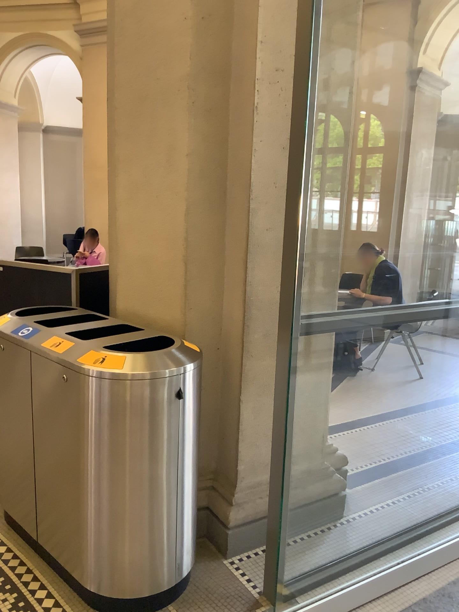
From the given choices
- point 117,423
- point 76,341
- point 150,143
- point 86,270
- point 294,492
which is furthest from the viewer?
point 86,270

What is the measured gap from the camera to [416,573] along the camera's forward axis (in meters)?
2.17

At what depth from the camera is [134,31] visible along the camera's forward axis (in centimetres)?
233

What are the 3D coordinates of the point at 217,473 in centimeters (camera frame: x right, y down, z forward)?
(-6, 81, 245)

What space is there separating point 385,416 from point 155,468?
8.56ft

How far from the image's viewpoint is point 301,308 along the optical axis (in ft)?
7.61

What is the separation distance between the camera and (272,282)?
2242 millimetres

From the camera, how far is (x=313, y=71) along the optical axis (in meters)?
1.70

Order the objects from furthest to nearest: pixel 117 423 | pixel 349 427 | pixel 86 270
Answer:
pixel 349 427
pixel 86 270
pixel 117 423

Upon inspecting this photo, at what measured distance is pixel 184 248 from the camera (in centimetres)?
227

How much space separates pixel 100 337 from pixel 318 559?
1.40 metres

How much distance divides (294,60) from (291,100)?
14 centimetres

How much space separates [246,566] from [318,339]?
1073 millimetres

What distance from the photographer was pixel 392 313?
2.15 m

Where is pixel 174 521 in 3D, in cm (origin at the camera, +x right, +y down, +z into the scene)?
(-21, 83, 195)

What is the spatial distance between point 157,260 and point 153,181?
0.36 metres

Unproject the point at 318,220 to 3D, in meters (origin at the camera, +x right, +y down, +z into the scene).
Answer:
(0.40, -0.39, 2.36)

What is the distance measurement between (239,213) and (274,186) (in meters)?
0.19

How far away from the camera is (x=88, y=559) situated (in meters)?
1.91

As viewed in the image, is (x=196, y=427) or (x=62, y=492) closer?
(x=62, y=492)

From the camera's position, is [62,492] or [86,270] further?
[86,270]

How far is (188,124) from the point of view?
2.16 metres
